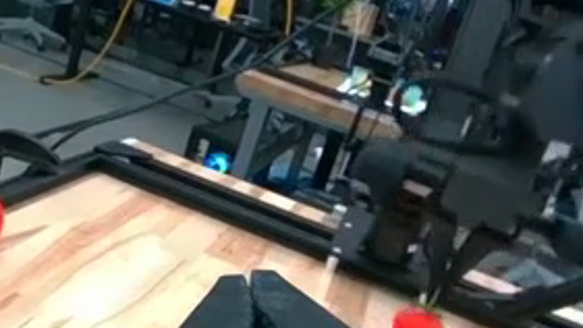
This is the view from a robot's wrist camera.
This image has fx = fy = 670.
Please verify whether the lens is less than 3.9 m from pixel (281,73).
Yes
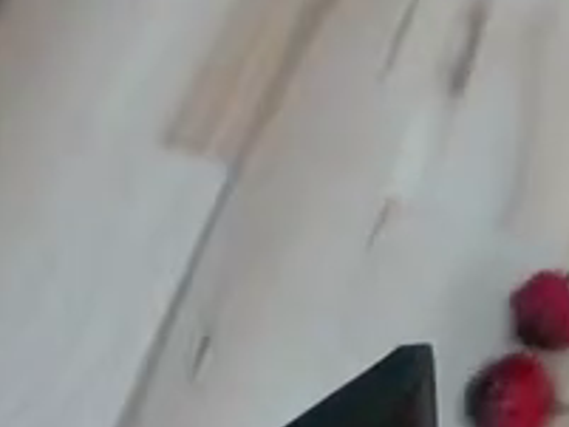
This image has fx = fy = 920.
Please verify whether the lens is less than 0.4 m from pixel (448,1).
Yes
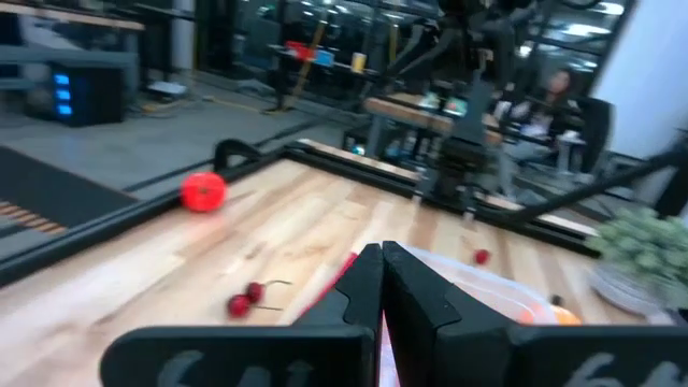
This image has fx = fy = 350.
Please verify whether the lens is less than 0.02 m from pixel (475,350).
No
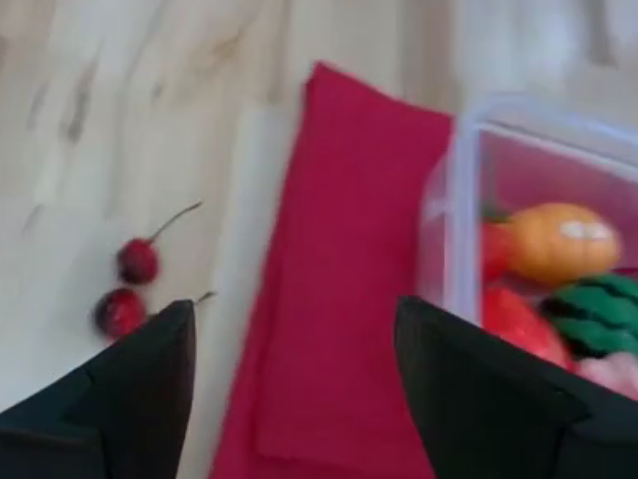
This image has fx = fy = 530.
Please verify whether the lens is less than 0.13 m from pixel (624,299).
No
